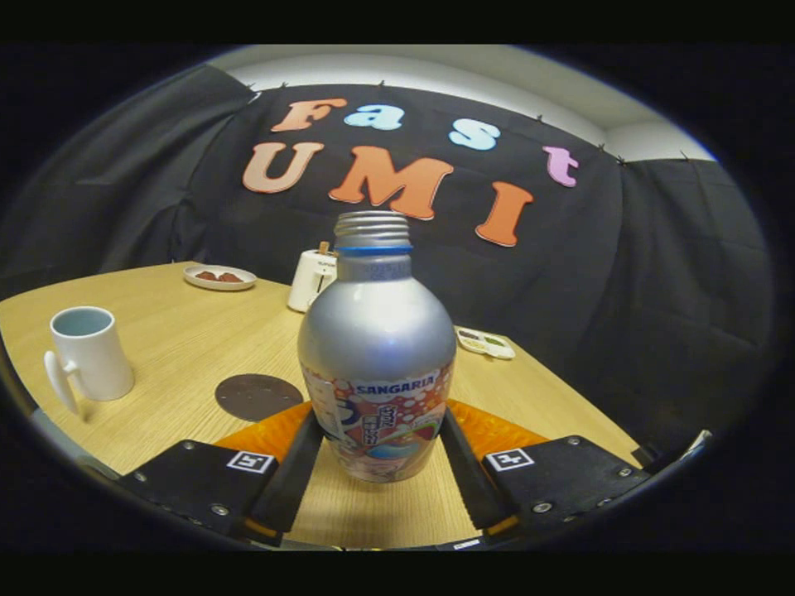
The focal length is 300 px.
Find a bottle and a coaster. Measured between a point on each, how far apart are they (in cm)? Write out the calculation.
Bottle: at (378, 342), depth ≈ 8.6 cm
Coaster: at (252, 396), depth ≈ 23.2 cm
Gap in the image plane ≈ 14.5 cm
Depth gap = 23.2 − 8.6 = 14.6 cm
Straight-line distance = √(gap in the image plane² + depth gap²) = √(14.5² + 14.6²) = 20.6 cm
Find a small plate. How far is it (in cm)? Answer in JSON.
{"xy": [212, 284], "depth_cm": 55.7}
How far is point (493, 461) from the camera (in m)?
0.070
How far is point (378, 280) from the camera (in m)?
0.093
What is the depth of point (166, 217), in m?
0.916
